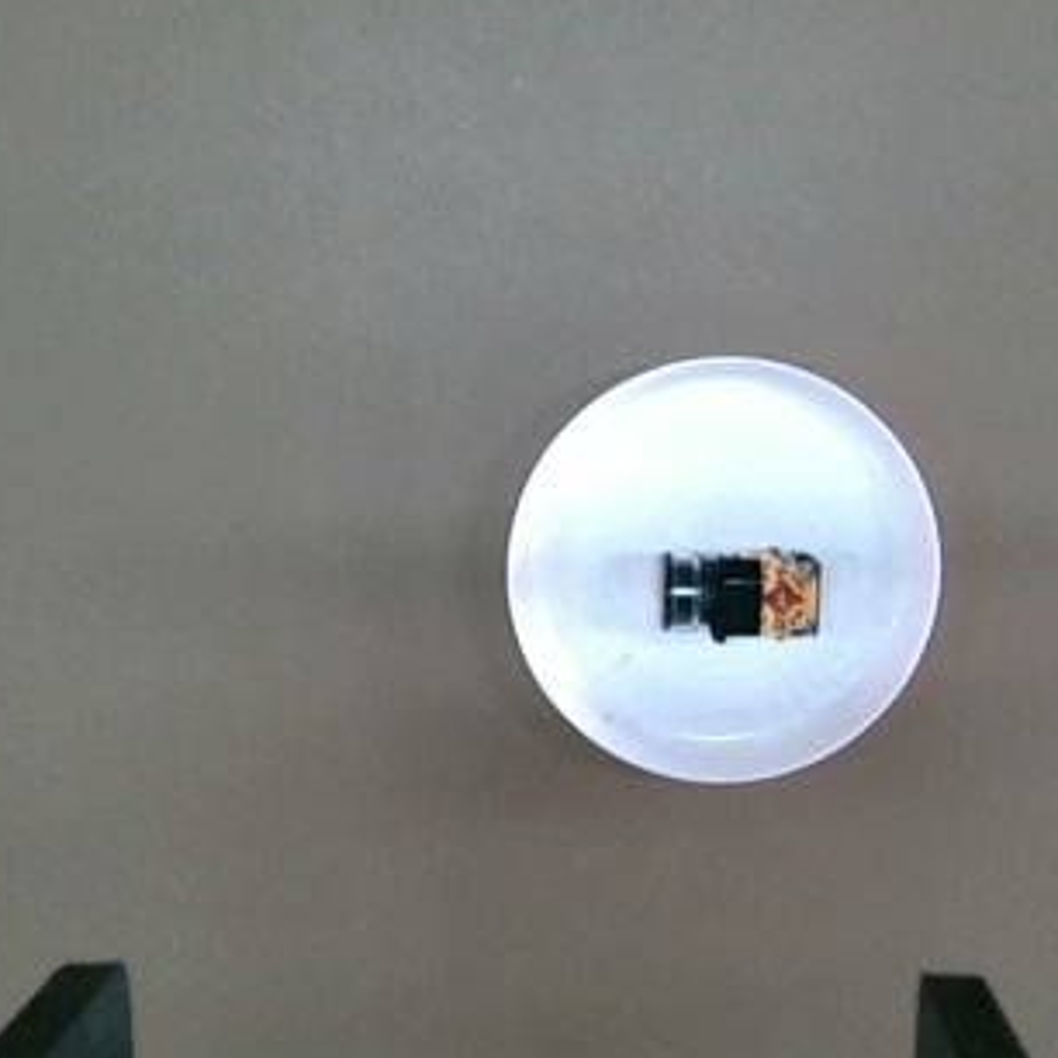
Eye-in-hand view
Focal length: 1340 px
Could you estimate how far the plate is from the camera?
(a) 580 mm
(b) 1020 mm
(a)
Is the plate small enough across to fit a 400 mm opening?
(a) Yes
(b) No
(a)
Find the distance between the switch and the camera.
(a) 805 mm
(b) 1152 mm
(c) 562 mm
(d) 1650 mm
(c)
